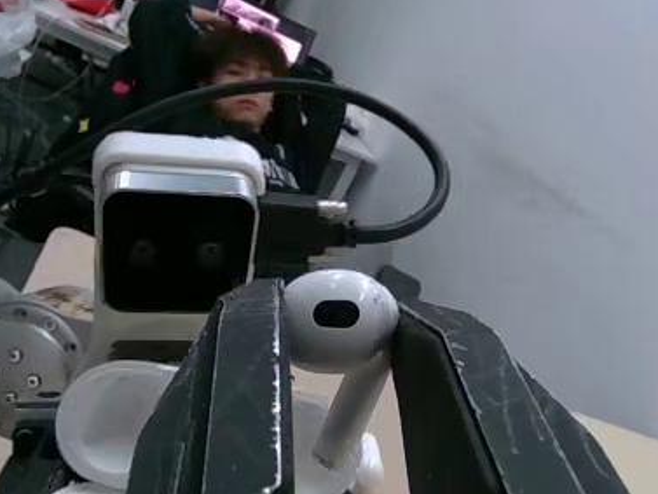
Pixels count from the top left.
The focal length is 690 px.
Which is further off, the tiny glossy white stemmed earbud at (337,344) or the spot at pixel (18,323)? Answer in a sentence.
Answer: Comparing the tiny glossy white stemmed earbud at (337,344) with the spot at pixel (18,323), the object at greater depth is the spot at pixel (18,323).
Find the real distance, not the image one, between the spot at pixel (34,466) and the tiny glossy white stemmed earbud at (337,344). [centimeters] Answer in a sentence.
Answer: The Euclidean distance from the spot at pixel (34,466) to the tiny glossy white stemmed earbud at (337,344) measures 10.2 centimeters.
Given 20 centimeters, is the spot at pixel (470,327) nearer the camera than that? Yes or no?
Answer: Yes.
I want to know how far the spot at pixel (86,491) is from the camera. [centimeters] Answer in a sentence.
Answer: Relative to the camera, the spot at pixel (86,491) sits at a depth of 14.3 centimeters.
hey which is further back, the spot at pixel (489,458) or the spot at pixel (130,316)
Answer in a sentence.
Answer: Between the spot at pixel (489,458) and the spot at pixel (130,316), the object deeper in the scene is the spot at pixel (130,316).
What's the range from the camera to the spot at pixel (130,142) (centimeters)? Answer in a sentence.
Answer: Looking through the camera, the spot at pixel (130,142) is about 17.8 centimeters away.
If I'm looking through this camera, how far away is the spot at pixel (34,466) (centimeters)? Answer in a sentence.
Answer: The distance from the camera to the spot at pixel (34,466) is 15.8 centimeters.
